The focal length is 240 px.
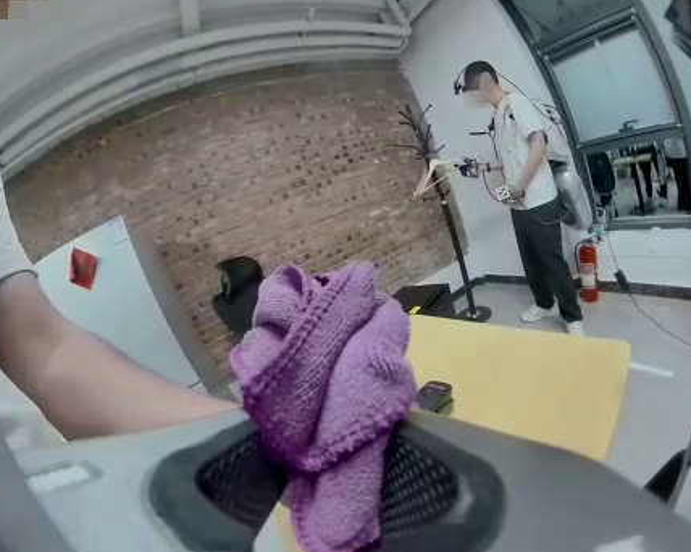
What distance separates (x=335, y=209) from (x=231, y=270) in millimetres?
1032

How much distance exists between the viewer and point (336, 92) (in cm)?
183.4

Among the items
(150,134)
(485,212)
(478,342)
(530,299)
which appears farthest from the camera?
(485,212)

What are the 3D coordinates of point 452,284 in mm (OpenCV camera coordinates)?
(1094, 83, 2387)

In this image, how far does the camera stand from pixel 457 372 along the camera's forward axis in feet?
1.524

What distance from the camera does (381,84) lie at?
2015 millimetres

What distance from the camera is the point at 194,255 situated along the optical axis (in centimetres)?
144.6

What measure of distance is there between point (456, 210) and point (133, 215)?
9.164ft

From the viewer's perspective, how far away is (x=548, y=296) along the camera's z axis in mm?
1469

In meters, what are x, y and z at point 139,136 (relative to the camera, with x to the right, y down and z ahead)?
(-1.402, -1.003, 1.239)

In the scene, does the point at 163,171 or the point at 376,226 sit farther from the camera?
the point at 376,226

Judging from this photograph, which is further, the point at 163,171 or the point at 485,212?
the point at 485,212

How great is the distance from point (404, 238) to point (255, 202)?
1266 mm

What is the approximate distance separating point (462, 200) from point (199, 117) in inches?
95.77

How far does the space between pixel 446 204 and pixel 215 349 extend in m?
1.977

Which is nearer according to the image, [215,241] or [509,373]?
[509,373]

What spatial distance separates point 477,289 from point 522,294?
1.594 feet

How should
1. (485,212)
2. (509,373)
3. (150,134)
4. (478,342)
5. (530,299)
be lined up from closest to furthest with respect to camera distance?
(509,373) < (478,342) < (150,134) < (530,299) < (485,212)

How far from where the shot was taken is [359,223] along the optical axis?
6.357 feet

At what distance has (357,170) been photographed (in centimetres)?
192.1

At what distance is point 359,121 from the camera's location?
1921 millimetres

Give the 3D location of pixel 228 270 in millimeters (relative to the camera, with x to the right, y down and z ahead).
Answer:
(-538, -30, 1044)

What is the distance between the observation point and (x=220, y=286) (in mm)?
1522
